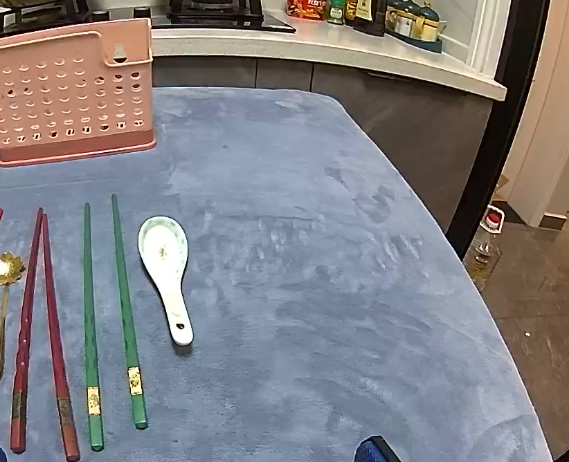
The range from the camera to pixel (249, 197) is 41.1 cm.
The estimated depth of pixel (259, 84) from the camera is 87.9 cm.
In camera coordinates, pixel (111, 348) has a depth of 25.1 cm.
